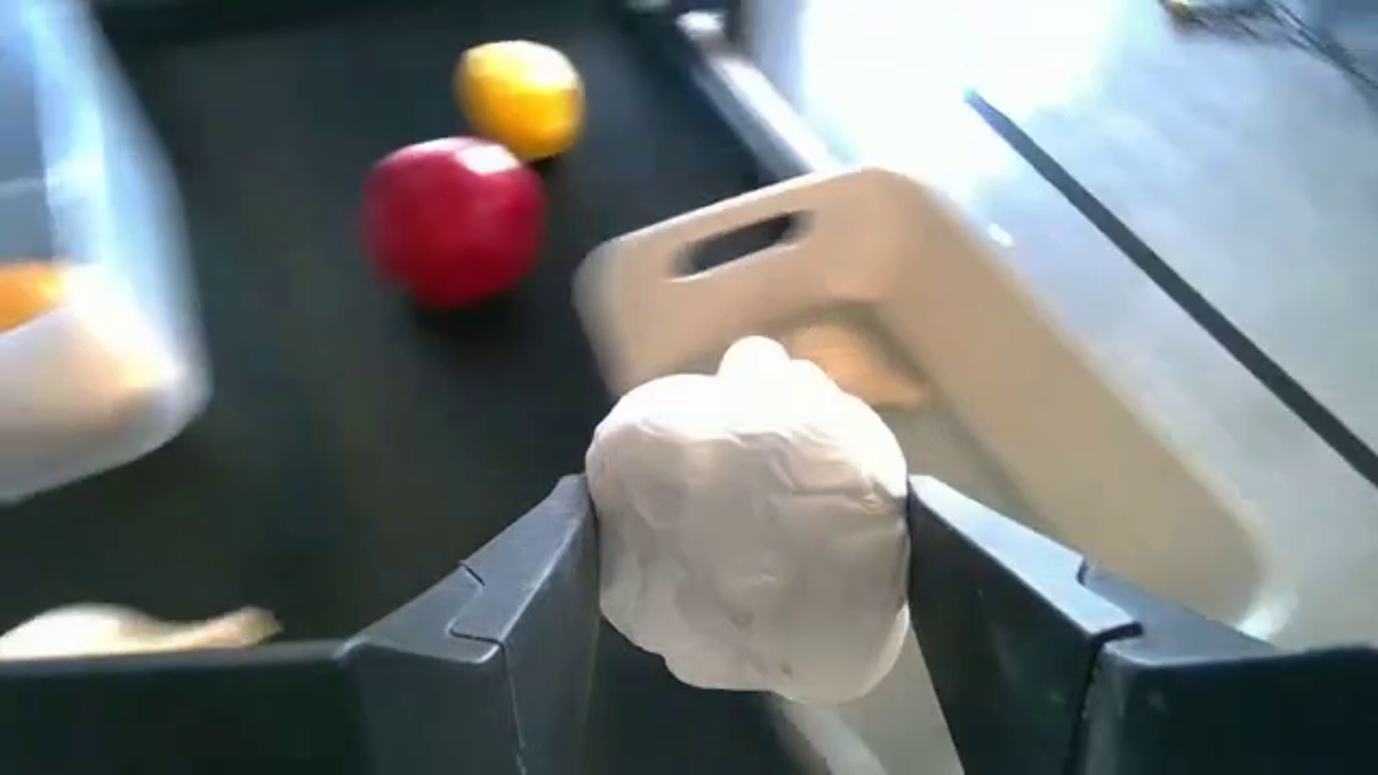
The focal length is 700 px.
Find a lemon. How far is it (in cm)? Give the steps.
Pixel: (519, 87)
Opposite edges: (459, 101), (582, 101)
Span in the image = 582 - 459 = 123 px
Actual span: about 6.3 cm
Distance = focal length * actual span / span in the image = 700 * 6.3 / 123 = 35.9 cm
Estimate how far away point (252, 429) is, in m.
0.279
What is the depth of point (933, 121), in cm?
182.3
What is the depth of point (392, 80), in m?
0.407
